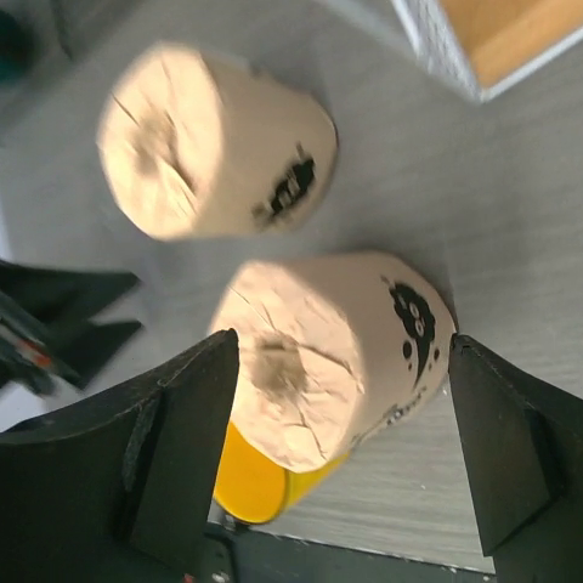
Sorting by position in the frame with the highest in the image listed first, which of the white paper-wrapped paper towel roll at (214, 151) or the yellow mug comes first?
Answer:
the white paper-wrapped paper towel roll
Trimming the image upward from its lower edge, which of the yellow mug or the white paper-wrapped paper towel roll is the first to be trimmed off?
Answer:
the yellow mug
